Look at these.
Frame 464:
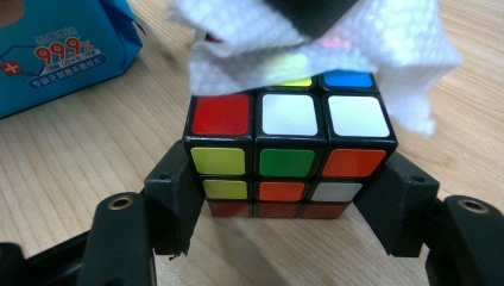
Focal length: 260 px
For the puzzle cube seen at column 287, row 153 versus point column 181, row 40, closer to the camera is the puzzle cube seen at column 287, row 153.
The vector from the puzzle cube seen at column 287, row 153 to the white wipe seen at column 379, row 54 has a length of 0.04 meters.
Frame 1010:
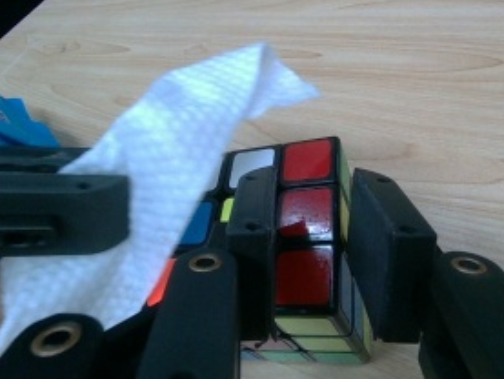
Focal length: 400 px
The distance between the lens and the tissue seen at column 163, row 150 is 0.12 meters.
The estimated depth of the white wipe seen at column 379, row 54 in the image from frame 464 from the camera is 0.08 meters.
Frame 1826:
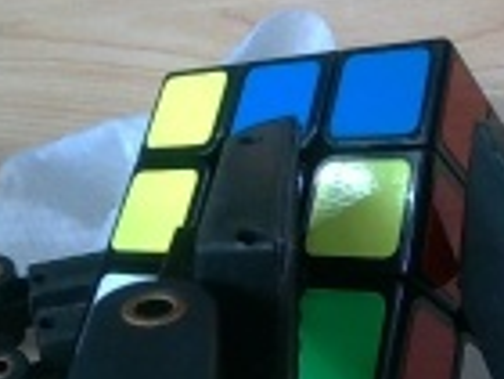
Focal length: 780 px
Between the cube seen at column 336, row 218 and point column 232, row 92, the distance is 0.03 meters.
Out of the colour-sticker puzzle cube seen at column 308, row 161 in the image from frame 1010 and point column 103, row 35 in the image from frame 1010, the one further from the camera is point column 103, row 35 in the image from frame 1010.
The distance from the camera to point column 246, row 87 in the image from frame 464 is 0.07 meters.
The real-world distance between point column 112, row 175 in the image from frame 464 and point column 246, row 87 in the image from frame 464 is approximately 0.09 meters.
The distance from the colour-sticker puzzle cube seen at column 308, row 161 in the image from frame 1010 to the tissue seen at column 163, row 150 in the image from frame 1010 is 0.04 meters.
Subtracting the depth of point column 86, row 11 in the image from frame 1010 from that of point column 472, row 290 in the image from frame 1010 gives -0.36 meters.
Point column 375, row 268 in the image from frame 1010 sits 0.08 meters from the camera.
